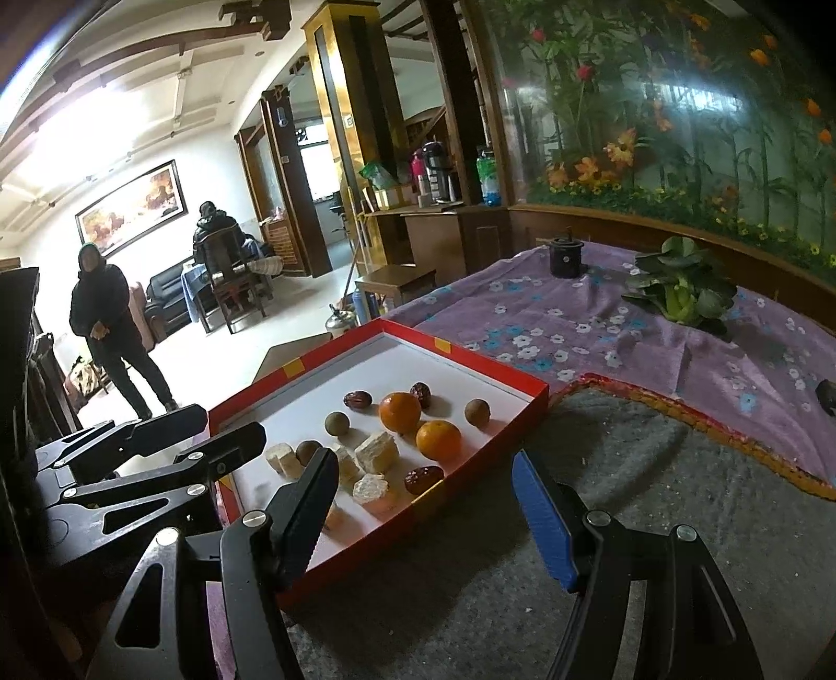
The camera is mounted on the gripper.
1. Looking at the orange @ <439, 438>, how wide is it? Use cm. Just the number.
3.3
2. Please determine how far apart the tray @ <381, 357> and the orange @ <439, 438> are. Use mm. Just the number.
187
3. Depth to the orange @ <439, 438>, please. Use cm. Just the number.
22.7
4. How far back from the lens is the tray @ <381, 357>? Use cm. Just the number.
39.1
